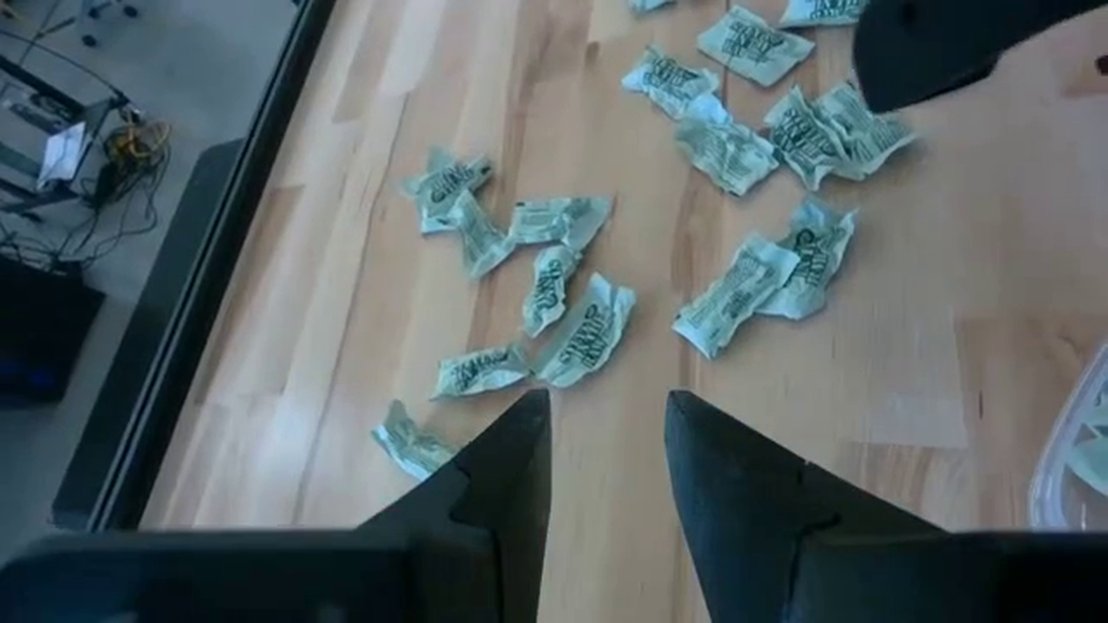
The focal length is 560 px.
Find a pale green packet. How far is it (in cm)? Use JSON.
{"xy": [821, 227], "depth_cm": 23.5}
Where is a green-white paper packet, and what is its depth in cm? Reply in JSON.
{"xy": [579, 348], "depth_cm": 26.5}
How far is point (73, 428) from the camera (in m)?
1.887
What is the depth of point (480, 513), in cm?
6.1
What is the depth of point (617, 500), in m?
0.235
